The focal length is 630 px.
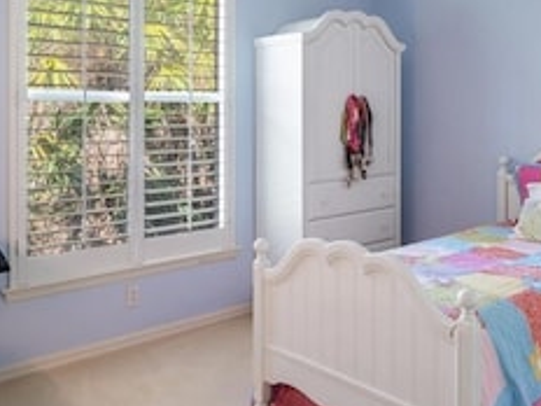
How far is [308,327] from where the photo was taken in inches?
106

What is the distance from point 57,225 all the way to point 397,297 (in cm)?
205

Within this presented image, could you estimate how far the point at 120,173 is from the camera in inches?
147

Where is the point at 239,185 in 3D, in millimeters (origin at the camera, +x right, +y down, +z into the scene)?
(-192, -143, 4281)

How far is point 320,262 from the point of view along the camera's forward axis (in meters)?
2.60

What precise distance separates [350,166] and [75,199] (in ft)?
5.65

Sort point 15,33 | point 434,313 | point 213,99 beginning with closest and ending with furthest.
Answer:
point 434,313 < point 15,33 < point 213,99

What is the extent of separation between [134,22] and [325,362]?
2207 mm

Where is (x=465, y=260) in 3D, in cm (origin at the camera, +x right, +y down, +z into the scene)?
(92, 25, 296)

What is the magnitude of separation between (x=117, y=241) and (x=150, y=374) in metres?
0.76

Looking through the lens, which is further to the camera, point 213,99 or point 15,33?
point 213,99

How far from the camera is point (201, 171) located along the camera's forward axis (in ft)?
13.4

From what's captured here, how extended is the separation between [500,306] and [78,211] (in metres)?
2.31

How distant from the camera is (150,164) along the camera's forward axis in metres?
3.85

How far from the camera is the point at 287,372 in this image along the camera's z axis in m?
2.80

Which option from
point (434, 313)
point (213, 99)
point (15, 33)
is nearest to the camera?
point (434, 313)

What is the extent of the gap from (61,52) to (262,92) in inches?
51.6

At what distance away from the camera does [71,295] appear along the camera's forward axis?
366 centimetres

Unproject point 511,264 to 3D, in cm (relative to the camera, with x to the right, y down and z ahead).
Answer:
(110, 26, 285)

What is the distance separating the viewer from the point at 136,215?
3.83 m

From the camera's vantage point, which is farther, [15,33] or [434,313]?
[15,33]

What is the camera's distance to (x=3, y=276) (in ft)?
11.3
